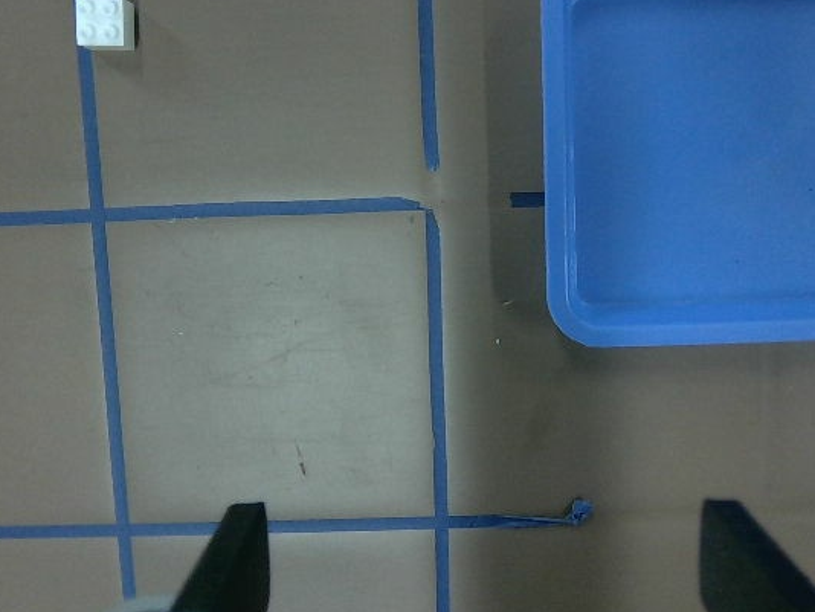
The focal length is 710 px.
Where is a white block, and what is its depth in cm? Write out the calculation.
Location: (104, 19)
Edges: (77, 23), (133, 23)
Size in the image = 133 - 77 = 56 px
True size ~ 3.6 cm
Depth = focal length * true size / size in the image = 710 * 3.6 / 56 = 45.6 cm
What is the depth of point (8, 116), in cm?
49.9
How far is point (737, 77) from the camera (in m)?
0.49
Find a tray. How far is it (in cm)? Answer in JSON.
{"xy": [731, 77], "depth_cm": 48.8}
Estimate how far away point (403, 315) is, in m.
0.51
